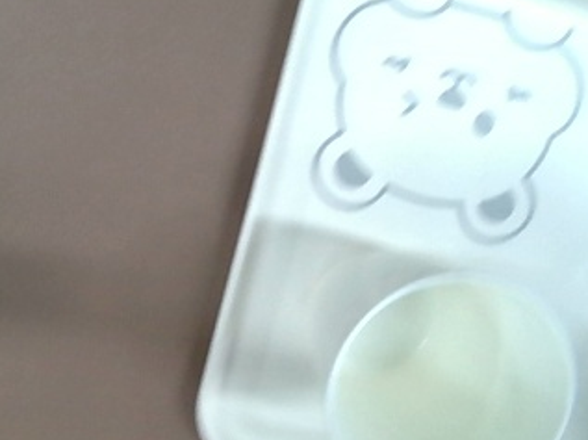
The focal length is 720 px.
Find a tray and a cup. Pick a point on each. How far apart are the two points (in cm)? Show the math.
Tray: pixel (549, 132), depth ≈ 28.8 cm
Cup: pixel (455, 374), depth ≈ 28.5 cm
Difference across the image ≈ 10.4 cm
Depth difference = 28.8 - 28.5 = 0.3 cm
Total distance = sqrt(difference across the image^2 + depth difference^2) = sqrt(10.4^2 + 0.3^2) = 10.4 cm
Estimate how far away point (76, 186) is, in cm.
28.4
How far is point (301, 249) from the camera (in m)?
0.290
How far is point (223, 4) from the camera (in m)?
0.275
